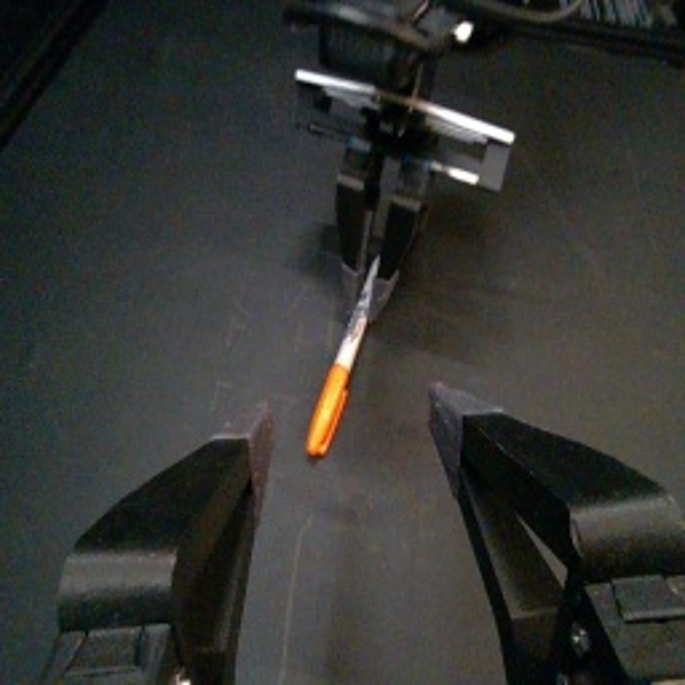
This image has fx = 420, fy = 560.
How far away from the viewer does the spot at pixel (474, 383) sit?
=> 31.0 cm
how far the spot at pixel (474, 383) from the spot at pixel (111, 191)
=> 33.6 cm
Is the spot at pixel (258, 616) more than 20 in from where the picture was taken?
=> no
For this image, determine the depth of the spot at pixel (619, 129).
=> 44.6 cm
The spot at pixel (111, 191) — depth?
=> 37.2 cm
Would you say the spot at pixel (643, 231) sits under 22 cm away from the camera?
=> no
